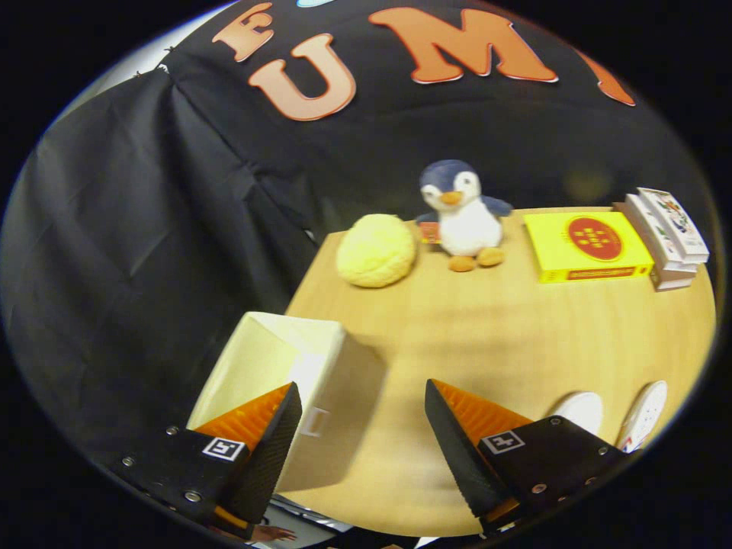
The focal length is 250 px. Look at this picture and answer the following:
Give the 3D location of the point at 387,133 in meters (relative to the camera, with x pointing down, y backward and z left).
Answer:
(-0.436, -0.571, -0.062)

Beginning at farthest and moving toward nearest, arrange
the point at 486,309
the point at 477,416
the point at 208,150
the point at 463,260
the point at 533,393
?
the point at 208,150
the point at 463,260
the point at 486,309
the point at 533,393
the point at 477,416

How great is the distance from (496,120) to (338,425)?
28.85 inches

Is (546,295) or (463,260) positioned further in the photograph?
(463,260)

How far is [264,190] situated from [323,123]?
370 millimetres

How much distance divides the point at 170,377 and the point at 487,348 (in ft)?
2.89

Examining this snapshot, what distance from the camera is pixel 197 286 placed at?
69.8 cm

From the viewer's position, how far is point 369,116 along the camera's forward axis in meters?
0.54

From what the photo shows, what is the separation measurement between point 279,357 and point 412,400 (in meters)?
0.25

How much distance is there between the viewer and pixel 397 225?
1.578 feet

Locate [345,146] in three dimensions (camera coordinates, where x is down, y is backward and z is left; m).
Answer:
(-0.442, -0.656, 0.058)

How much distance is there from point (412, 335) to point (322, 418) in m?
0.23

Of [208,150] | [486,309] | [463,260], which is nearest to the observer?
[486,309]

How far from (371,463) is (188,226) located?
892 millimetres

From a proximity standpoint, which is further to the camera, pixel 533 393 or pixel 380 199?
pixel 380 199

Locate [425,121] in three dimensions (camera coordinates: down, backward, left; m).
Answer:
(-0.439, -0.503, -0.151)

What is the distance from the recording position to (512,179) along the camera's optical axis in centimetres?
53.0

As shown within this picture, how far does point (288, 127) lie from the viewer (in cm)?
64.5

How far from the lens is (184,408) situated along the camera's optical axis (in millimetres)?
561

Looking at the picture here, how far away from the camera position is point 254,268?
2.880 feet

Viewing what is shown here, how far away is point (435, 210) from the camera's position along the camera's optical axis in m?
0.45

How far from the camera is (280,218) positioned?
0.88 meters

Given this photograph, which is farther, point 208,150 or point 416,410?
point 208,150
